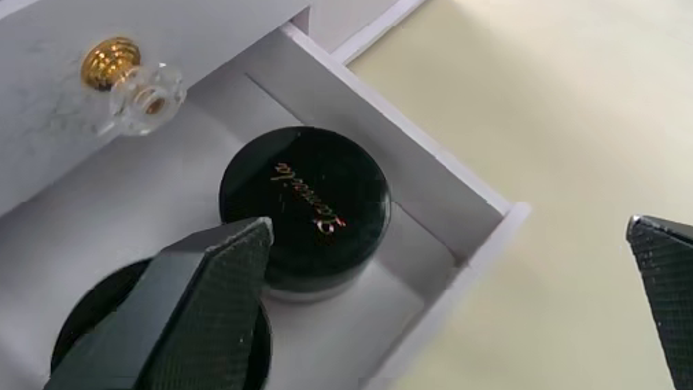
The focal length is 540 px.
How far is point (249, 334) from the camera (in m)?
0.087
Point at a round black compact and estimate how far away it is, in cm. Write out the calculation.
Location: (309, 179)
Opposite edges: (264, 135), (355, 279)
Size in the image = √((355 − 264)² + (279 − 135)²) = 170 px
Physical size ≈ 5.3 cm
Depth = focal length × physical size ÷ size in the image = 540 × 5.3 ÷ 170 = 16.8 cm
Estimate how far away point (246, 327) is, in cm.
8.6
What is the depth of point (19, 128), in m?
0.108
